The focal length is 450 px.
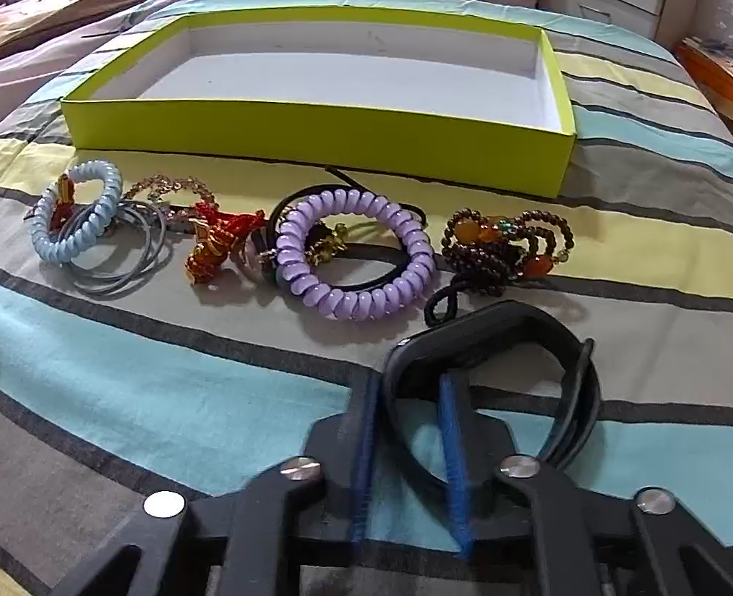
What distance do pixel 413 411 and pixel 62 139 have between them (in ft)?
0.901

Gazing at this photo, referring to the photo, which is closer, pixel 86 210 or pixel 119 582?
pixel 119 582

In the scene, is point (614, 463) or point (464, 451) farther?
point (614, 463)

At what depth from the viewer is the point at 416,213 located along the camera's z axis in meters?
0.175

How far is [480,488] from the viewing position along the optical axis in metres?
0.075

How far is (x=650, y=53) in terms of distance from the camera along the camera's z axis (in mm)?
319

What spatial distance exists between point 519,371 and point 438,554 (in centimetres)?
6.2

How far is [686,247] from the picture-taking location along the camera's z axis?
16.2 centimetres

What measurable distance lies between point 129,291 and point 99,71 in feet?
0.584

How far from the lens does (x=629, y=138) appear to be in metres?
0.215

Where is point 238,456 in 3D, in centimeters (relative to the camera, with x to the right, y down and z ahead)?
(-3.7, 4.5, 11.7)

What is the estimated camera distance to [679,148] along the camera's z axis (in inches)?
8.29

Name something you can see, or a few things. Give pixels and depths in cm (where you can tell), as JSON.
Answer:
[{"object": "black wristband", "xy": [502, 357], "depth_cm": 13.6}, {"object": "dark bead bracelet", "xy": [506, 245]}, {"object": "empty yellow-green box", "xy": [322, 140], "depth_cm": 18.8}]

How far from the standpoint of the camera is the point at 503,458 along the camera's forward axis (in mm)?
82

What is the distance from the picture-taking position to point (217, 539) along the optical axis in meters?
0.068

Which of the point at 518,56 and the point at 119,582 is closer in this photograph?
the point at 119,582

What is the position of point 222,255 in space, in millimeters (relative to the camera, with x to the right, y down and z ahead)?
(-52, -15, 154)

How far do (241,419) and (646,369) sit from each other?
0.435 ft
